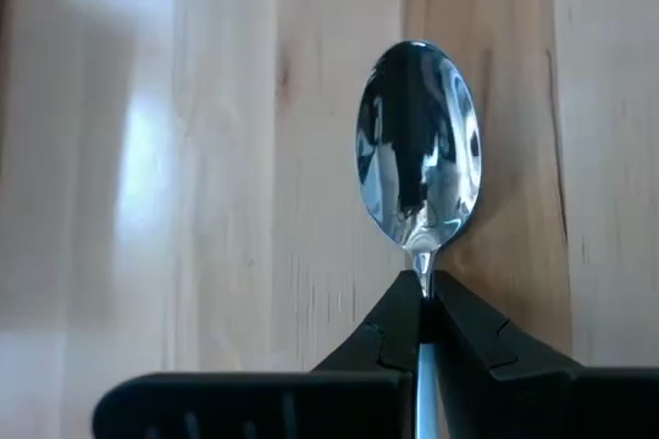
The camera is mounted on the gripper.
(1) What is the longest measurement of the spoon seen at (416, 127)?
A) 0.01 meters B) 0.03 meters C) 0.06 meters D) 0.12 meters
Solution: C
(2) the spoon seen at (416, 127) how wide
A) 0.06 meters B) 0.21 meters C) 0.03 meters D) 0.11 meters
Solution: C
